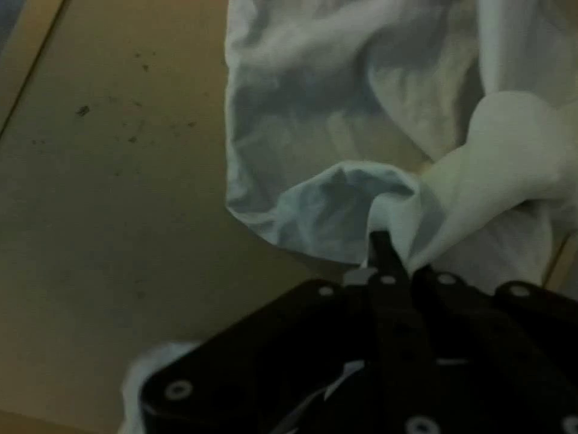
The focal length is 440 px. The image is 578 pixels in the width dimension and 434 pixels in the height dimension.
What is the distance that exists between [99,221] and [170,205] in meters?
0.042

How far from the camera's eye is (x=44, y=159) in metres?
0.262

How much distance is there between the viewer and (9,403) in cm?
27.5

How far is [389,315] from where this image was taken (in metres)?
0.103

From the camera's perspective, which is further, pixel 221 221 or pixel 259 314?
pixel 221 221

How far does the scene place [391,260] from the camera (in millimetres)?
143

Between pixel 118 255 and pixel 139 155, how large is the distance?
0.207 ft

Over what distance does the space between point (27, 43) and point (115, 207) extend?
0.330ft

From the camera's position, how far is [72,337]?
27.9cm

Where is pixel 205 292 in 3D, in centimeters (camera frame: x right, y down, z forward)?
(-5.6, 5.0, 29.6)

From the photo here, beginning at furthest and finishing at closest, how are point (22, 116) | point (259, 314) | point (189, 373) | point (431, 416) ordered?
point (22, 116), point (259, 314), point (189, 373), point (431, 416)

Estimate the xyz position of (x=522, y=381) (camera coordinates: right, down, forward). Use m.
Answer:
(0.042, 0.030, 0.078)

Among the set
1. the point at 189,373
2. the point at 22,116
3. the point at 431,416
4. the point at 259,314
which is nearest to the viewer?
the point at 431,416

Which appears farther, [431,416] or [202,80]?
[202,80]

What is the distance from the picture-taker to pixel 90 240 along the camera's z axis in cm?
27.4

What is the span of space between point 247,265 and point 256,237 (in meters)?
0.020

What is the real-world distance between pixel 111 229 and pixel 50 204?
0.117 ft

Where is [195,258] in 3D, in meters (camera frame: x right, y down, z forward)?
(-0.061, 0.027, 0.292)

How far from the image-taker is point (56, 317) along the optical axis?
0.275 m

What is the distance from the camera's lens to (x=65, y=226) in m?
0.269

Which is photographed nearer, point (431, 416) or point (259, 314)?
point (431, 416)

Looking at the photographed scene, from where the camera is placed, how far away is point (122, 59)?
0.869ft

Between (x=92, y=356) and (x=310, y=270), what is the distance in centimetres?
15.1
